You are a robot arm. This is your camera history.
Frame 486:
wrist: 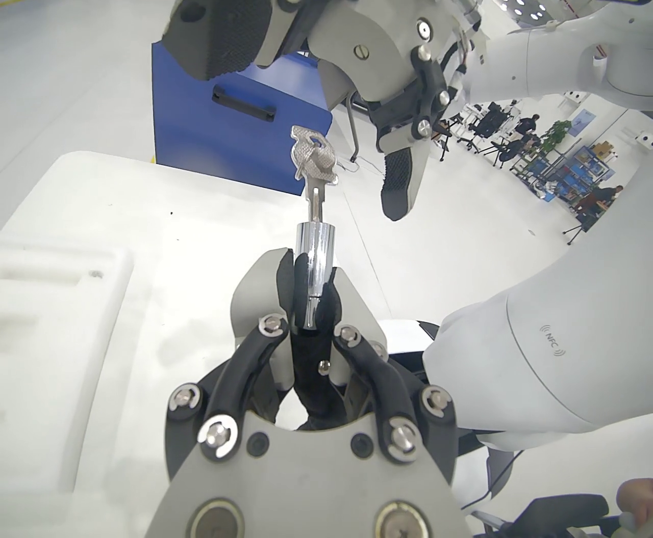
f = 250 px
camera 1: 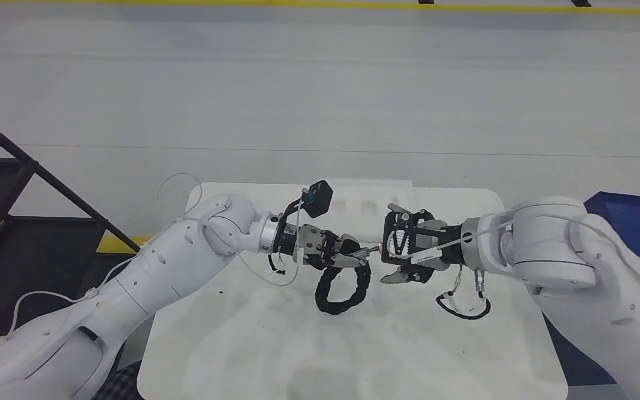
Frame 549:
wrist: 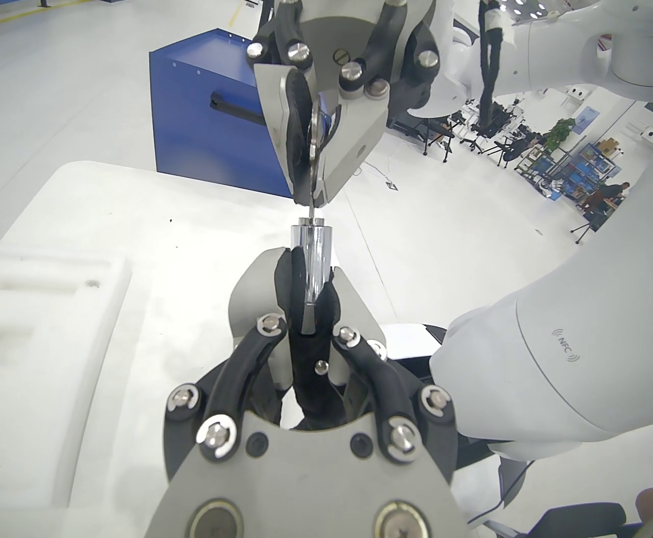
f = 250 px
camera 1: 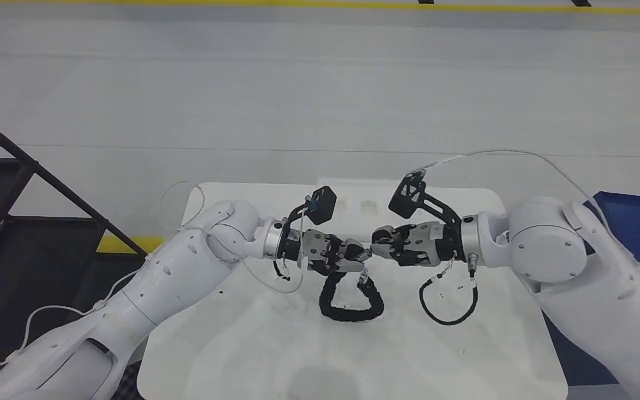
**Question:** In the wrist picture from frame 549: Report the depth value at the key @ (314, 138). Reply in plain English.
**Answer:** The camera sees the key @ (314, 138) at a depth of 104 mm.

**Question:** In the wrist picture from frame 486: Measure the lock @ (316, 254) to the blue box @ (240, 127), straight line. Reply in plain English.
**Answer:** The blue box @ (240, 127) lies at a distance from the lock @ (316, 254) of about 606 mm.

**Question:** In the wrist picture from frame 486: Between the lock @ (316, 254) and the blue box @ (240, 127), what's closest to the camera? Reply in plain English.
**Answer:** Weighing the lock @ (316, 254) against the blue box @ (240, 127) for camera distance, the nearer is the lock.

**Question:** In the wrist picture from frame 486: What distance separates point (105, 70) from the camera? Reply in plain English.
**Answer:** From the lens, point (105, 70) is about 1911 mm away.

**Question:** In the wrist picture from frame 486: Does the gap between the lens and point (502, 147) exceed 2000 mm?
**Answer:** Yes.

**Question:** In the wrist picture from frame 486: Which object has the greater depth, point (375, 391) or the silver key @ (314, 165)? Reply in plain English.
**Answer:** Comparing how far point (375, 391) and the silver key @ (314, 165) are from the camera, the farther is the silver key @ (314, 165).

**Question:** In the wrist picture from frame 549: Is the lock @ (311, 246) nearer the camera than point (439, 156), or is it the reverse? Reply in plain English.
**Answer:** Depth-wise, of the lock @ (311, 246) and point (439, 156), the nearer is the lock @ (311, 246).

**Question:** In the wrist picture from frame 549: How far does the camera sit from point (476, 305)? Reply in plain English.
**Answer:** Point (476, 305) is at a depth of 1812 mm.

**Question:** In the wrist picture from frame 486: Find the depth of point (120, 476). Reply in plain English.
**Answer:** The estimated depth of point (120, 476) from the camera is 237 mm.

